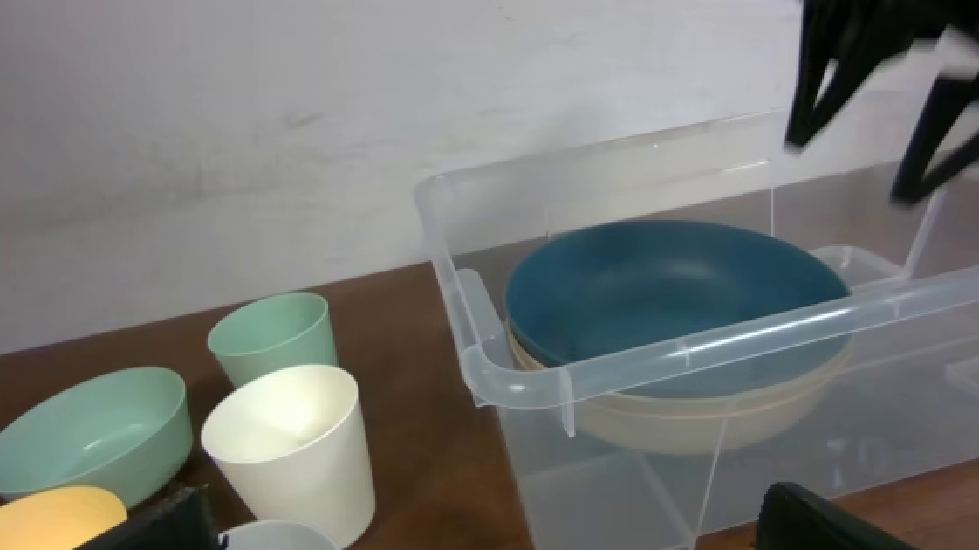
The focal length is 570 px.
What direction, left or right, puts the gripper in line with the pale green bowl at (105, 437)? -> Left.
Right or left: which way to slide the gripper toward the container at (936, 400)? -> Right.
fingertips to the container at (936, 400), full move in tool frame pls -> 20.5 cm right / 7.7 cm down / 14.5 cm forward.
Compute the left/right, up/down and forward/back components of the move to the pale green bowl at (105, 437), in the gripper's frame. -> 28.7 cm left / 19.1 cm down / 26.1 cm forward.
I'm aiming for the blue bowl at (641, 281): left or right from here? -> Right.
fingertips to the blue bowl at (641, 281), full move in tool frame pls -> 11.1 cm right / 9.3 cm down / 32.4 cm forward.
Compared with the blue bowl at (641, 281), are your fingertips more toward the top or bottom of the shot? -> Bottom.
